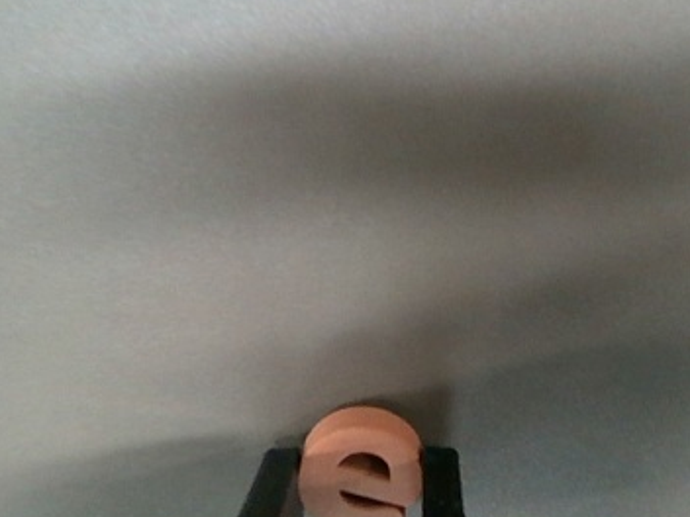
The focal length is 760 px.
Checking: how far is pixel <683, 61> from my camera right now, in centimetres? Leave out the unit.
13.6

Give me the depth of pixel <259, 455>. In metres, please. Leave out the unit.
0.164

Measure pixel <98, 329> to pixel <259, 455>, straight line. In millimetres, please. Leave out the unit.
42

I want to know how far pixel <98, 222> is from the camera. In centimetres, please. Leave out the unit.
14.8

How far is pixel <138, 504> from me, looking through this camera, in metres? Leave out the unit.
0.168

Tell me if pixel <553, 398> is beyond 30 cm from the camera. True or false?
false

